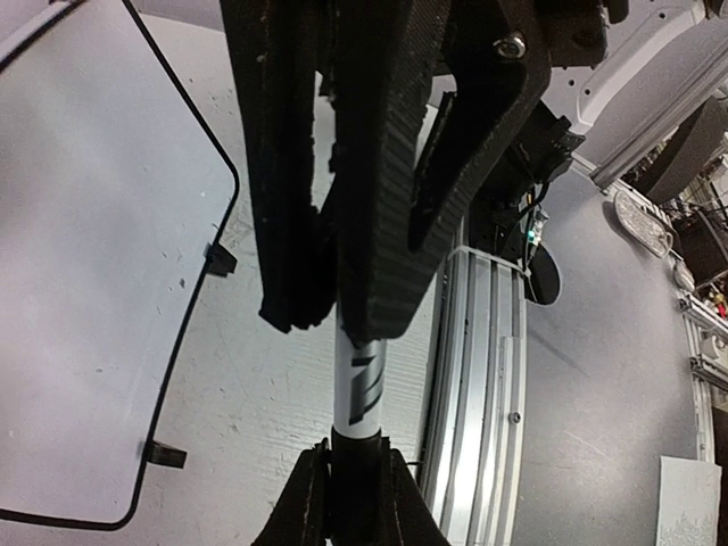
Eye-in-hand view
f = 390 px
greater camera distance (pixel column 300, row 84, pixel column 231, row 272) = pixel column 231, row 272
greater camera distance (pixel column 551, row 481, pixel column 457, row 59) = pixel column 551, row 481
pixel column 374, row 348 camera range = 0.07 meters
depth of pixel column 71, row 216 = 0.17 meters
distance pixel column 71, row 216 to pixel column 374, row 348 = 0.19 meters
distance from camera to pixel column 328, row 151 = 0.43 meters
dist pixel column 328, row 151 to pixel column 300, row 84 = 0.38 meters
